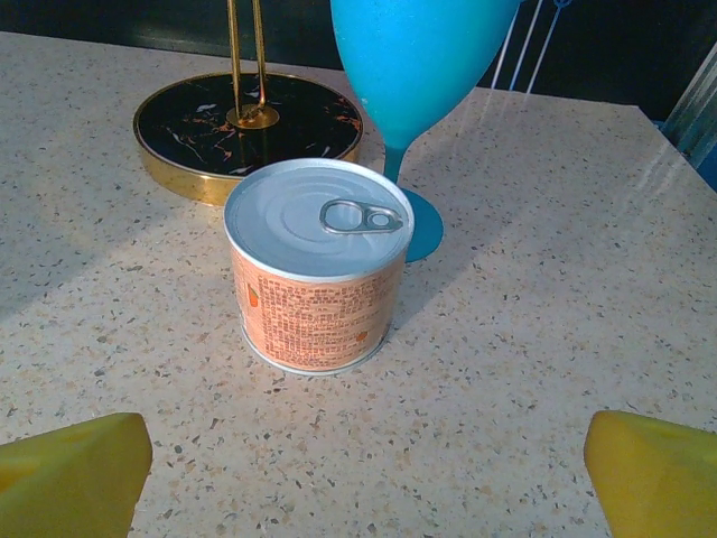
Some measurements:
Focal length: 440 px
Is pixel [45, 306] nearer than 3.3 inches to the camera or not? (Y/N)
N.
how far is pixel [323, 350] from pixel [151, 326] in real life
Report lengths in inches.
3.3 inches.
I'm trying to figure out how much farther back pixel [669, 252] is than pixel [307, 188]. Any idea in inches?
3.7 inches.
Estimate how far pixel [307, 188] lies from pixel [45, 306] in the physical scene. Report lengths in inches.
5.3 inches.
So how much further back is pixel [680, 84] than pixel [151, 326], then in inches?
9.1 inches.
